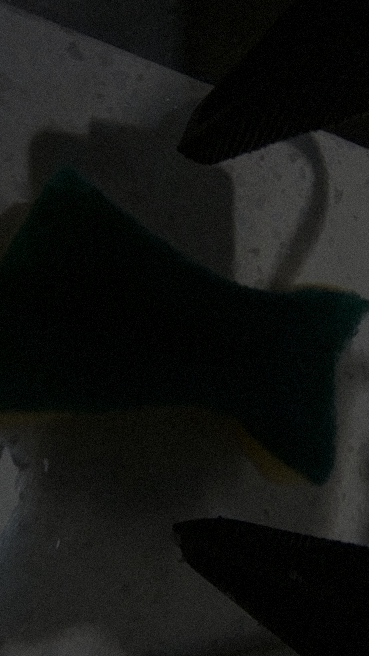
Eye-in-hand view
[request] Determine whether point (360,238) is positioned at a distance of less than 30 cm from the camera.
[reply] Yep.
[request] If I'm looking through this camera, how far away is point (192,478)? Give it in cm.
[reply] 14.8
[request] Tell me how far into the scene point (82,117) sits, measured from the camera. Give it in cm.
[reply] 14.4
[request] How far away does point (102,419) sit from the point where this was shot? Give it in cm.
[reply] 13.9
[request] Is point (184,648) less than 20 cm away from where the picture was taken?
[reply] Yep.
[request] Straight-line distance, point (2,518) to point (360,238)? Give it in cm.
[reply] 13.6
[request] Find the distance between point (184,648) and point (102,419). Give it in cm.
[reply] 6.6
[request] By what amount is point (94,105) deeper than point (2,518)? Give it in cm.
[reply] 2.1
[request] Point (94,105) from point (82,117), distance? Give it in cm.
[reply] 0.5
